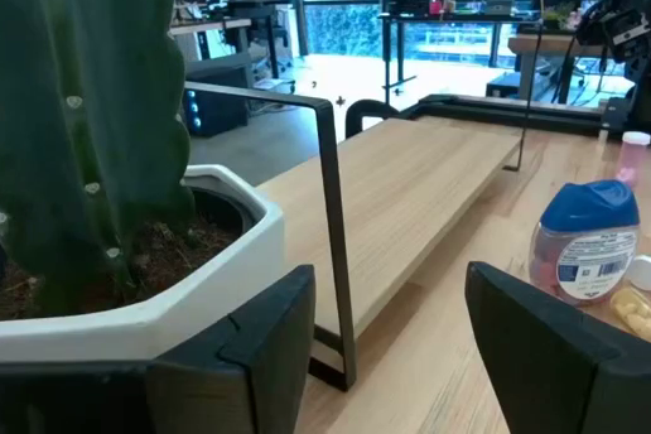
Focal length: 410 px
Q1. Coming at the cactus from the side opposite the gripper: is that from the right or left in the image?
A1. Left

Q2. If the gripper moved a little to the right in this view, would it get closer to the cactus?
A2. No

